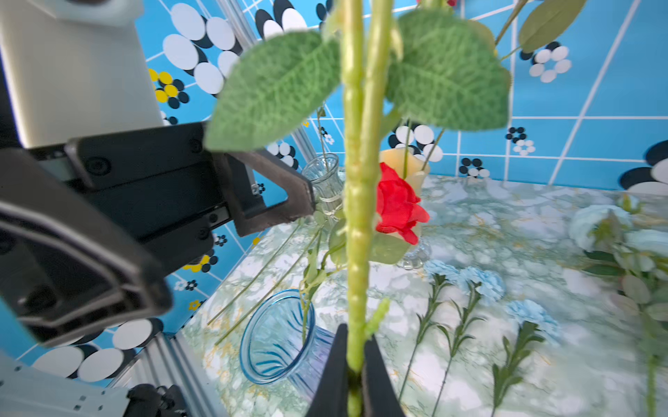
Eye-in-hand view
viewer distance to point (564, 144): 46.4 cm.
point (270, 223) depth value: 14.4 cm.
point (109, 352) z distance from camera: 60.0 cm.
